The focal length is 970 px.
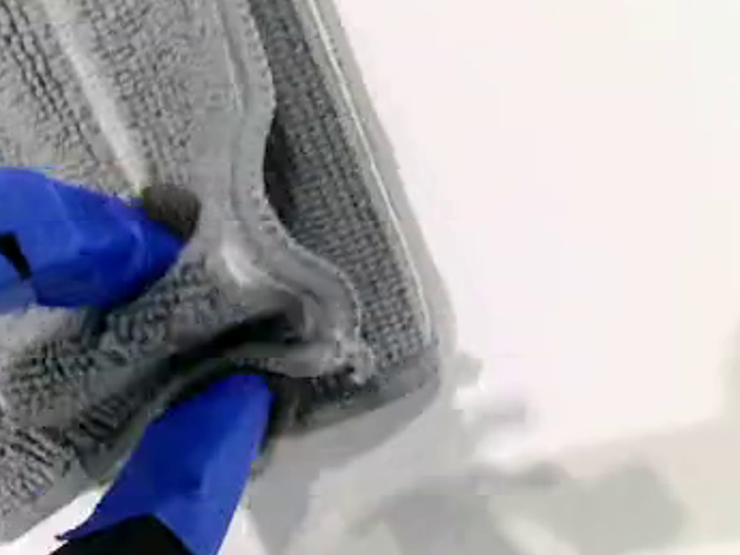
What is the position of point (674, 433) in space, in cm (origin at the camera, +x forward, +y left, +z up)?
(15.0, -4.6, -2.4)

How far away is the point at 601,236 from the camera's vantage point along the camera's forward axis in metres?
0.15

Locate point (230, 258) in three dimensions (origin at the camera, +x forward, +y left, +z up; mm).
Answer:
(140, 20, 3)

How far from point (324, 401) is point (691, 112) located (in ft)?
0.24

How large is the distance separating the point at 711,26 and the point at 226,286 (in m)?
0.08

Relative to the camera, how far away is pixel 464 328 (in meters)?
0.16

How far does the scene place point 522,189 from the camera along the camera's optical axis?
148 mm

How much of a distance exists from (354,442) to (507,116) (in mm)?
62

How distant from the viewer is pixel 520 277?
0.15 meters

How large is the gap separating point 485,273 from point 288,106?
0.04 m

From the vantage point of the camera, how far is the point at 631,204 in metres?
0.14

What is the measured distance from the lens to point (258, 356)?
151 millimetres

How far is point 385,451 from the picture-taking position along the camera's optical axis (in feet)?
0.55

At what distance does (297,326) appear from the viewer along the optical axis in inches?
5.89

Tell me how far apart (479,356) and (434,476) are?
2.4 centimetres

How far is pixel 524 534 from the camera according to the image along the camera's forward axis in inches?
6.40

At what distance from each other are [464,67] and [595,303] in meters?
0.04

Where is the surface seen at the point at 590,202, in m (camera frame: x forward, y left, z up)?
(0.145, -0.033, 0.011)
